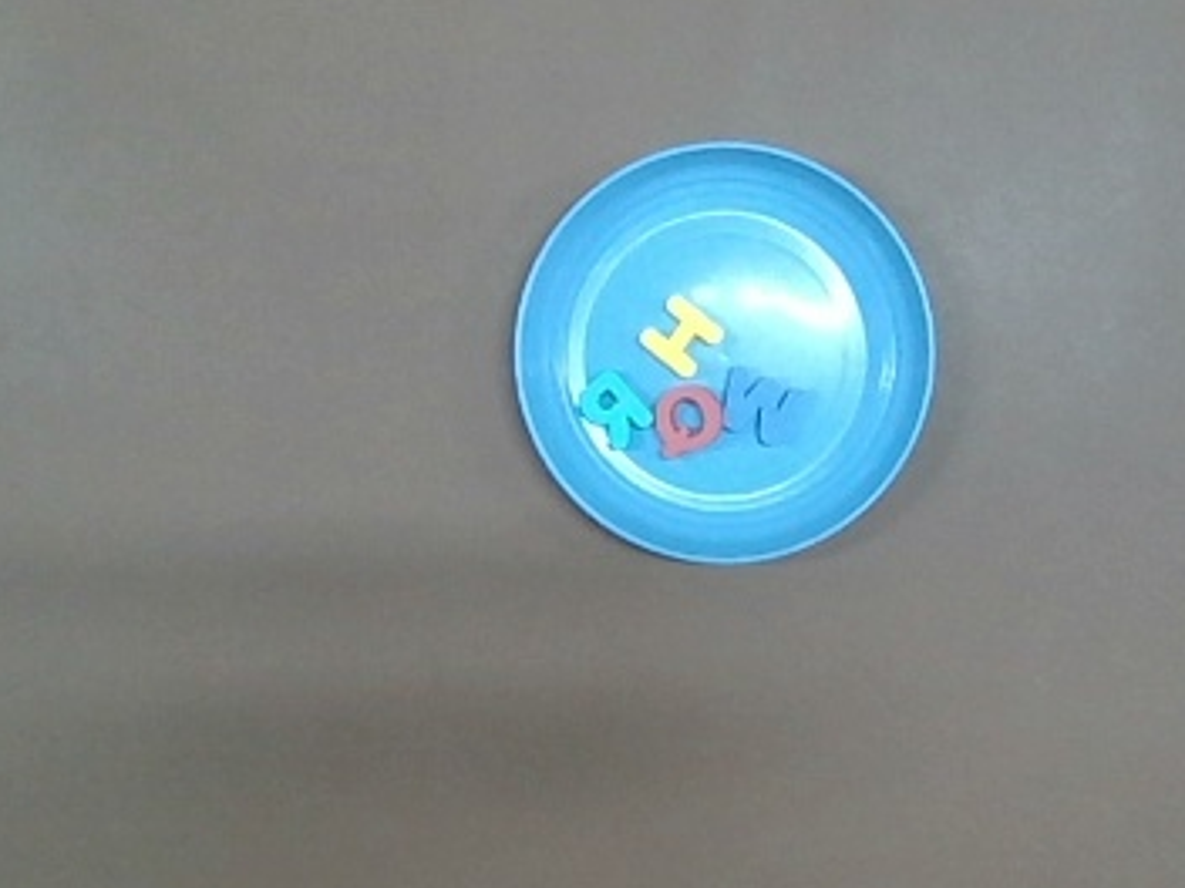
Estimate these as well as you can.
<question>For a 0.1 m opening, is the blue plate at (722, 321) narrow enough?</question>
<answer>No</answer>
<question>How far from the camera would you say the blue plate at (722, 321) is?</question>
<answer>0.628 m</answer>
